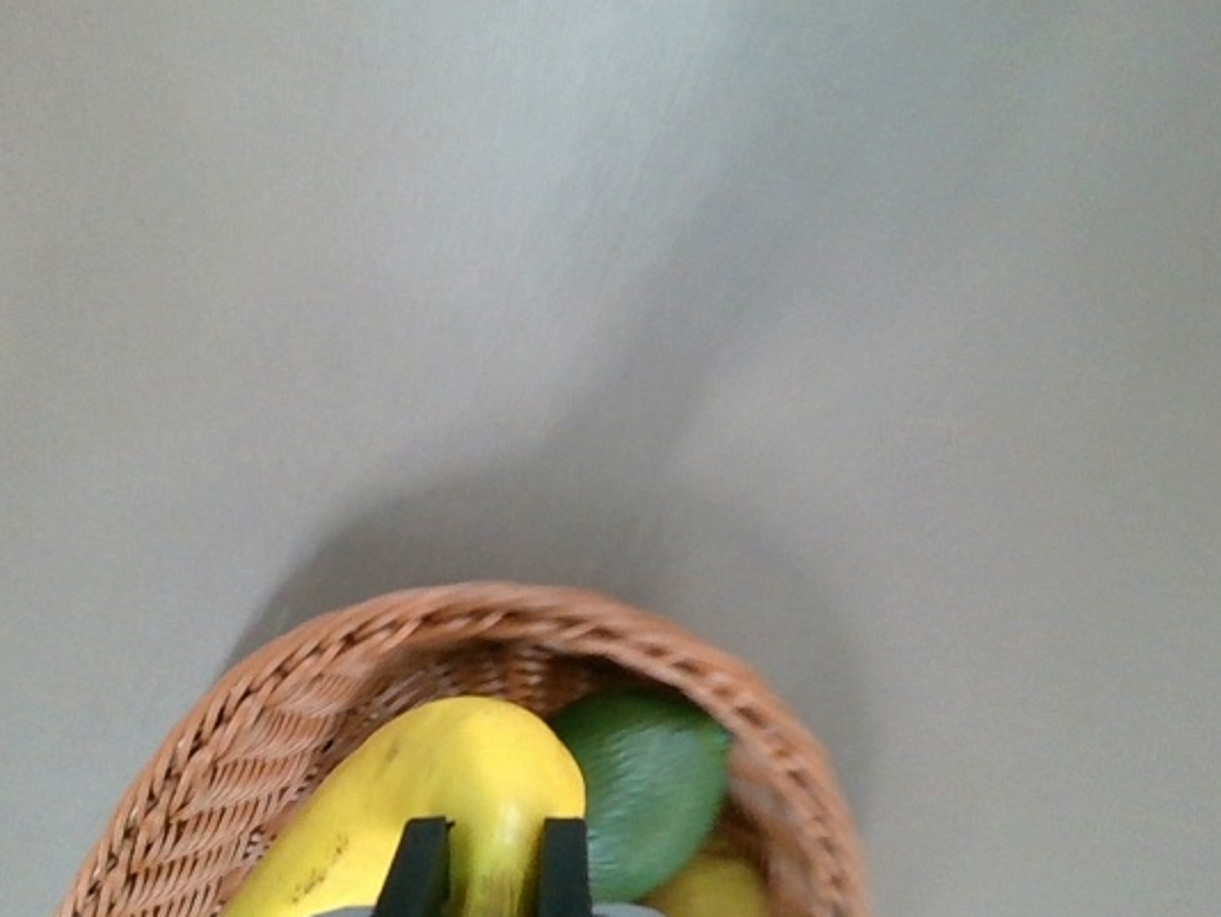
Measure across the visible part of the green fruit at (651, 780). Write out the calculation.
Actual size ≈ 5.6 cm
Endpoints: (629, 692), (674, 872)
Apparent size = sqrt((674 - 629)^2 + (872 - 692)^2) = 186 px
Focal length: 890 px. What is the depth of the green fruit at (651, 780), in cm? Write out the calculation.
Distance = focal length * actual size / apparent size = 890 * 5.6 / 186 = 26.8 cm
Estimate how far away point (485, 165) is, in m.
0.302
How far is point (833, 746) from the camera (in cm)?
34.8
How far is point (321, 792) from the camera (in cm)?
19.8
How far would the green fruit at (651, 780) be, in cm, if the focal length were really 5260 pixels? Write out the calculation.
Distance = focal length * actual size / apparent size = 5260 * 5.6 / 186 = 158.4 cm
